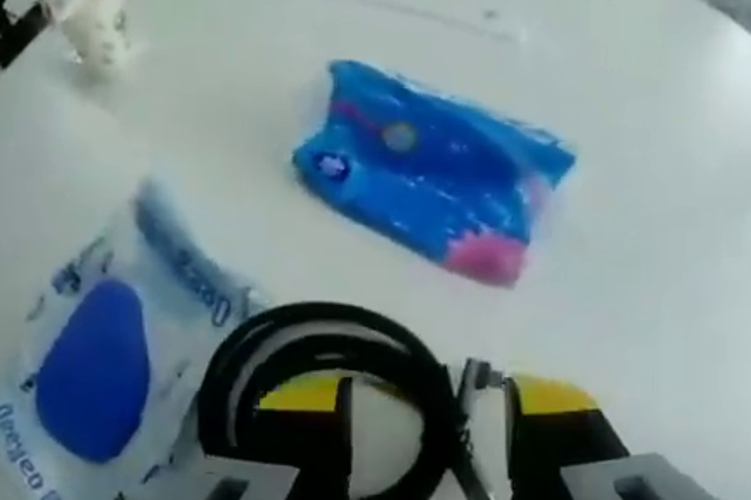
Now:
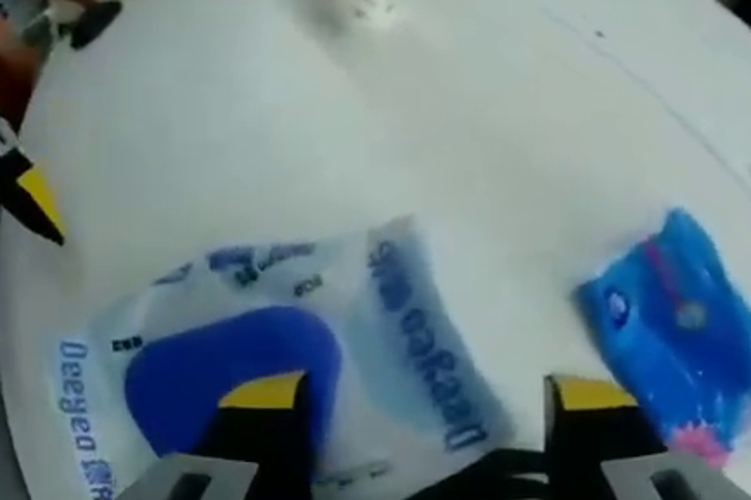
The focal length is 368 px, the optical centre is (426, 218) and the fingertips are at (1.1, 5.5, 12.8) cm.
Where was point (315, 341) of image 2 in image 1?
[124, 299]
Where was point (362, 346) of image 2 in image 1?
[148, 284]
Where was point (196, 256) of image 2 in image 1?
[44, 289]
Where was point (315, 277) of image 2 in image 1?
[109, 253]
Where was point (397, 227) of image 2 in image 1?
[142, 186]
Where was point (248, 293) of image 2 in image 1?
[79, 293]
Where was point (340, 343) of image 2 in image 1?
[136, 290]
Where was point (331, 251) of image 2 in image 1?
[112, 229]
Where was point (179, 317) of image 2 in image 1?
[48, 338]
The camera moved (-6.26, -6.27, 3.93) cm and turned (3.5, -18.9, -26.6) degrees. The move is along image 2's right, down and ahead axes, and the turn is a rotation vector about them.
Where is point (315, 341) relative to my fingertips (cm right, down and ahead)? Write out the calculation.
Match in image 1: (124, 299)
Lens distortion: too large to triangulate
Depth by eye ~ 13.6 cm
Right of the camera ~ -4.4 cm
Down from the camera ~ 4.9 cm
Offset = (right, down, depth) - fingertips = (-4.4, 4.9, 13.6) - (1.1, 5.5, 12.8) = (-5.5, -0.6, 0.8) cm
Between the fingers? no
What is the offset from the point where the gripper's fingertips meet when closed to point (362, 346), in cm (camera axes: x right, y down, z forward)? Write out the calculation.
Match in image 1: (148, 284)
Lens distortion: too large to triangulate
Depth by eye ~ 13.8 cm
Right of the camera ~ -2.5 cm
Down from the camera ~ 5.1 cm
Offset = (right, down, depth) - fingertips = (-2.5, 5.1, 13.8) - (1.1, 5.5, 12.8) = (-3.6, -0.4, 1.0) cm
Between the fingers? maybe
